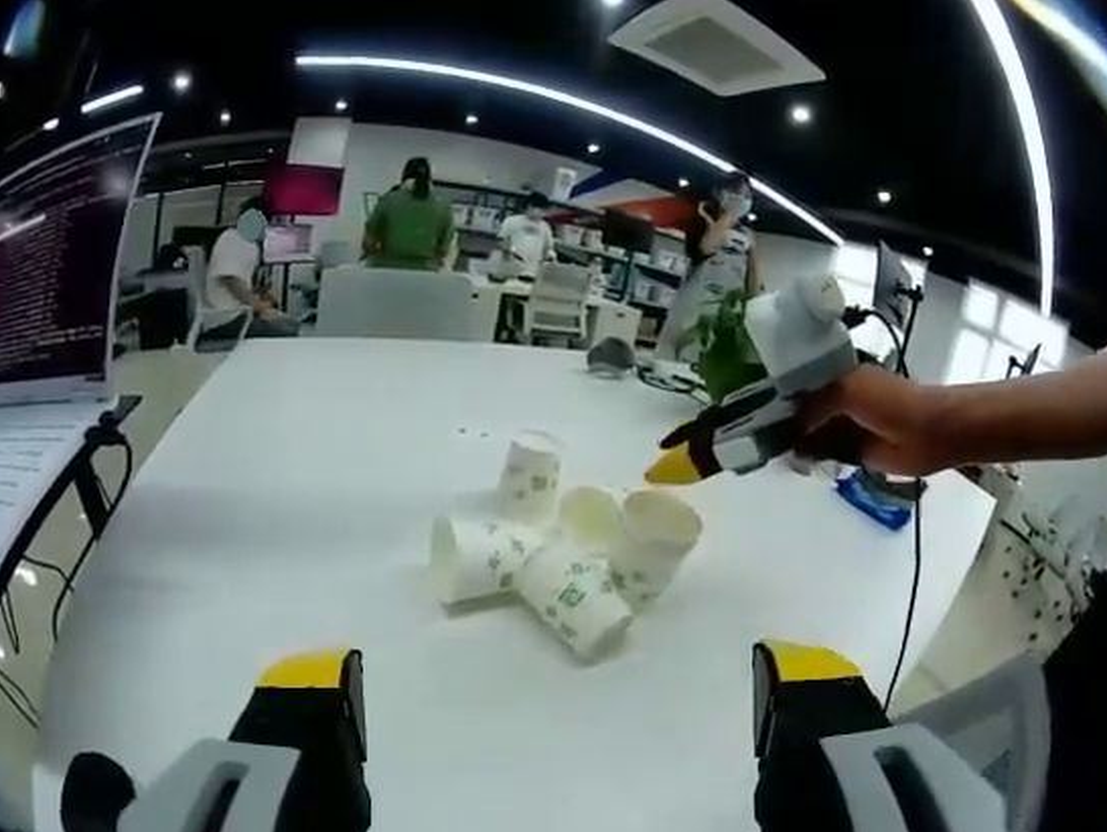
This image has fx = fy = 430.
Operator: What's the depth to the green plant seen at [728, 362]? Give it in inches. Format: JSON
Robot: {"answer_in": 31.9}
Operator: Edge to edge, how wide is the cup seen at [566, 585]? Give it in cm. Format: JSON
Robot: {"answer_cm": 6.5}
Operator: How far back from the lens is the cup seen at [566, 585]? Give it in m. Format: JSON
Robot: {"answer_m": 0.320}
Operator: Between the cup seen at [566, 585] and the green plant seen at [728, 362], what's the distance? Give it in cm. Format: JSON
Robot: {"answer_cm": 66.4}
